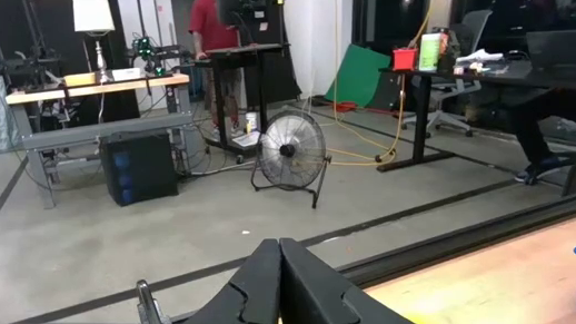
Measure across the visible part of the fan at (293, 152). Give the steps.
Actual size ≈ 50.7 cm
Edge pixels: (283, 188), (305, 113)
Size in the image = √((305 − 283)² + (188 − 113)²) = 78 px
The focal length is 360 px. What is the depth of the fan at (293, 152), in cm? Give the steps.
Distance = focal length × actual size / size in the image = 360 × 50.7 / 78 = 234.0 cm
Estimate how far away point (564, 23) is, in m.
3.132
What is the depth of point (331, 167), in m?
2.885
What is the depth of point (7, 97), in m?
2.134
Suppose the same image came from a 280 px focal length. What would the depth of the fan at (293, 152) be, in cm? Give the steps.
Distance = focal length × actual size / size in the image = 280 × 50.7 / 78 = 182.0 cm
